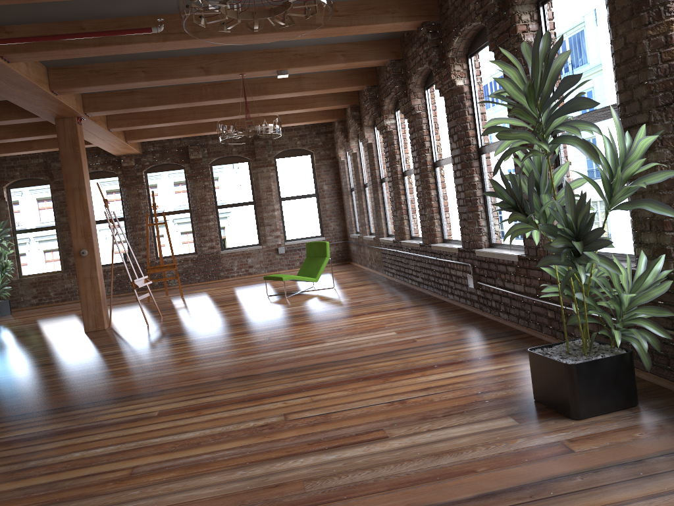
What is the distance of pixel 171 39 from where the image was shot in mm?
5697

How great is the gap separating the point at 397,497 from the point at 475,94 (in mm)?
4453

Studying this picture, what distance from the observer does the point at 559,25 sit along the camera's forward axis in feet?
14.4

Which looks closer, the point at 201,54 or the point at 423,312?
the point at 423,312

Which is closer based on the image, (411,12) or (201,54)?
(411,12)

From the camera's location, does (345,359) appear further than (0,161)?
No

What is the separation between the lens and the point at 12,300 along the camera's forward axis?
1273 centimetres

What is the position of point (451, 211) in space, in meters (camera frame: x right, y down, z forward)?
(1.40, -0.17, 7.15)

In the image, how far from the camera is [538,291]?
4.85m

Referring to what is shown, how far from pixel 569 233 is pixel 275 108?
7.84m

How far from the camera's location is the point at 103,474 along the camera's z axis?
10.6ft

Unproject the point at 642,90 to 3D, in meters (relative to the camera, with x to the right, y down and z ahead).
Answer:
(1.74, -0.77, 3.32)

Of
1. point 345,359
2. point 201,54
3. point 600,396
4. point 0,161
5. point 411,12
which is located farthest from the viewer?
point 0,161

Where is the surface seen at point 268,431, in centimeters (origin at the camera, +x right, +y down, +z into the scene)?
(-42, 125, 355)

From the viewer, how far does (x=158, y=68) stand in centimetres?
709

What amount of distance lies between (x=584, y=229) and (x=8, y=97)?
657 centimetres

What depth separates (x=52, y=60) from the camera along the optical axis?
21.9 ft

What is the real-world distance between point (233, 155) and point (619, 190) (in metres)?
11.2

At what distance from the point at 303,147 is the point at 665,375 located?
10.9m

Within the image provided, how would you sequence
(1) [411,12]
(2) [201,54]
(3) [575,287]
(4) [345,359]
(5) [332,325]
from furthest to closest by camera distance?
(2) [201,54] → (5) [332,325] → (1) [411,12] → (4) [345,359] → (3) [575,287]

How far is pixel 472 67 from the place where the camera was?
5995 mm

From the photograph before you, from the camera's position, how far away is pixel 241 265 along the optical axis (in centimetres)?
1349

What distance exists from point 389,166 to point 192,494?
6.84 meters
